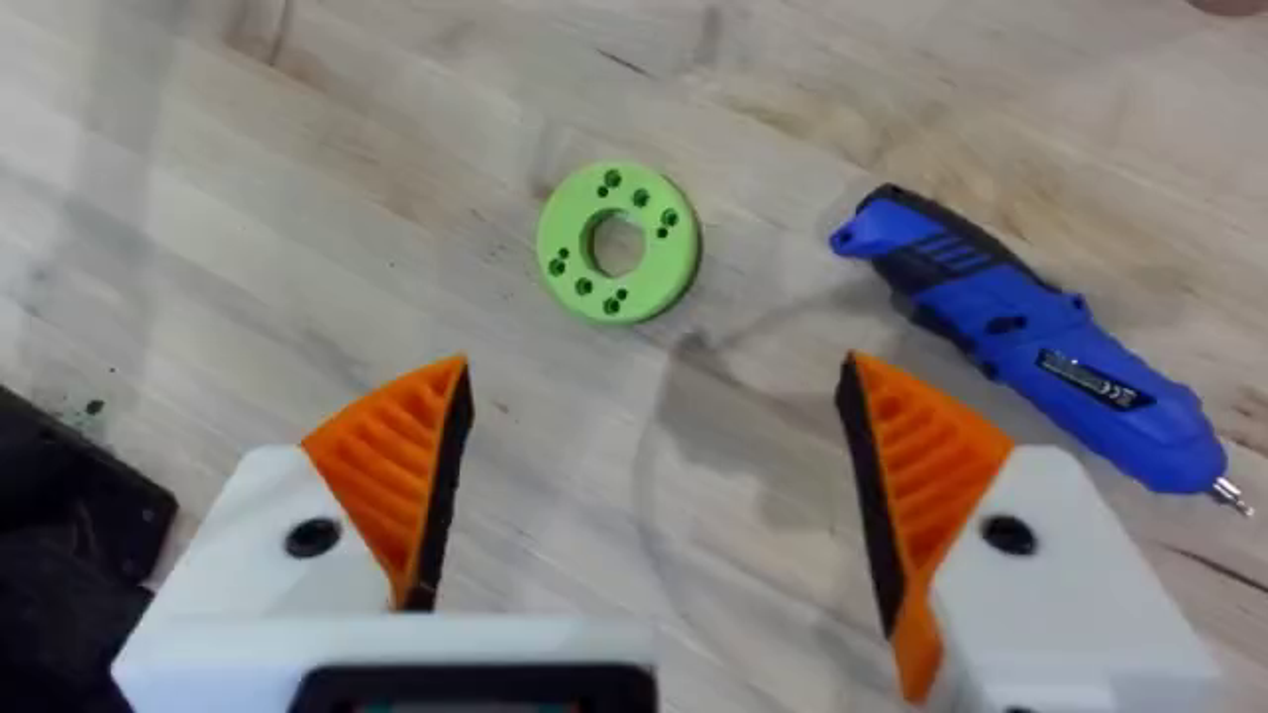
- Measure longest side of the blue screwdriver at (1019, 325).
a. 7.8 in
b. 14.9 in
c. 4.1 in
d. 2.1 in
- a. 7.8 in
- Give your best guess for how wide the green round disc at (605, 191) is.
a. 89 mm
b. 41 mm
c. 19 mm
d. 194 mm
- a. 89 mm
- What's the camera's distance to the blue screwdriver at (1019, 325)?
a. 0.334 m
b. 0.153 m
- a. 0.334 m
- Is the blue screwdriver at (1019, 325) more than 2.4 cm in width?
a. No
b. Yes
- b. Yes
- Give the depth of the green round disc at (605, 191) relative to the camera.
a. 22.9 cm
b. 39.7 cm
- b. 39.7 cm
